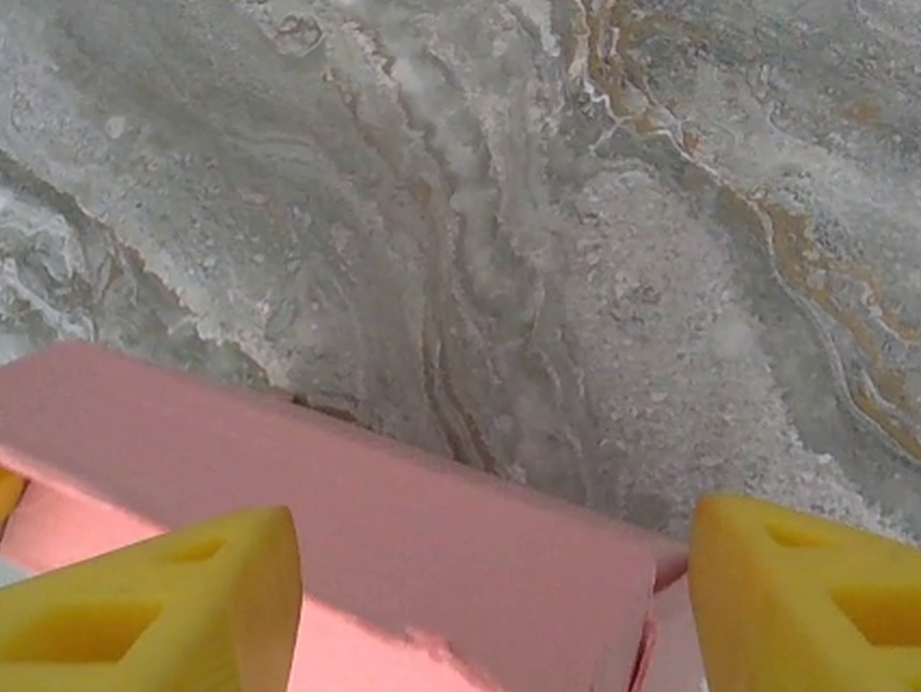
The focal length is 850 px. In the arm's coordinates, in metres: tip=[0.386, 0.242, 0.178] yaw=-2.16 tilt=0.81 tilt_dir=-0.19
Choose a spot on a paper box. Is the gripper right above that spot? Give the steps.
Paper box: at (478, 608)
Where the gripper would land: (626, 514)
Error right in the picture ~ -0.020 m
Error up in the picture ~ -0.013 m
Picture right, in the arm's axes = (cos(yaw), sin(yaw)) = (cos(-2.16), sin(-2.16)) = (-0.556, -0.831)
Picture up, in the arm's axes = (-sin(yaw), cos(yaw)) = (0.831, -0.556)
Move = error right * picture right + error up * picture up = -0.020 * (-0.556, -0.831) + (-0.013) * (0.831, -0.556) = (0.000, 0.024) m
Goal = tip + move = (0.386, 0.242) + (0.000, 0.024) = (0.386, 0.266) m
Length of the move = sqrt(0.000**2 + 0.024**2) = 0.024 m
Lined up (within 0.02 m)? 0.024 >= 0.02, so no
